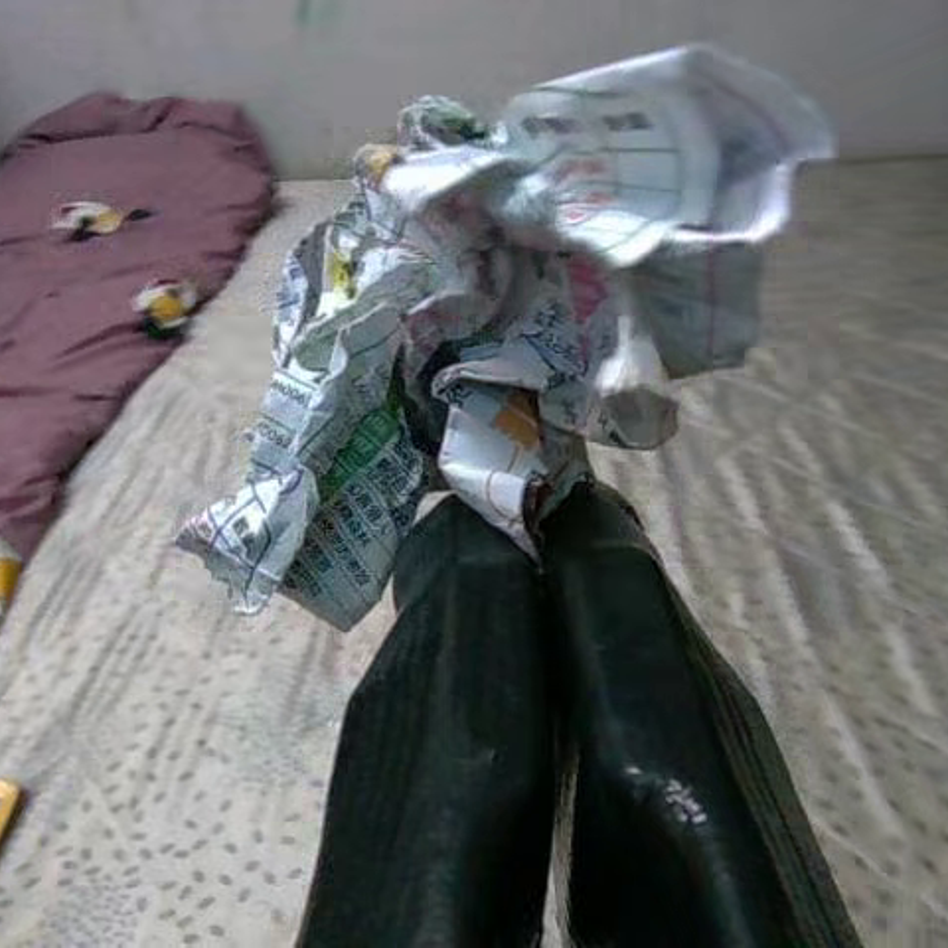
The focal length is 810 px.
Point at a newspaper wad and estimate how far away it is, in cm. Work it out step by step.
Location: (520, 277)
Edge pixels: (233, 592), (736, 59)
Span in pixels = √((736 − 233)² + (592 − 59)²) = 733 px
Physical span ≈ 7.5 cm
Distance = focal length × physical span ÷ span in pixels = 810 × 7.5 ÷ 733 = 8.3 cm
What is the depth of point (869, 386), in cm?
77.9
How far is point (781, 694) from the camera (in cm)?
50.7
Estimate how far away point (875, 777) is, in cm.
46.0
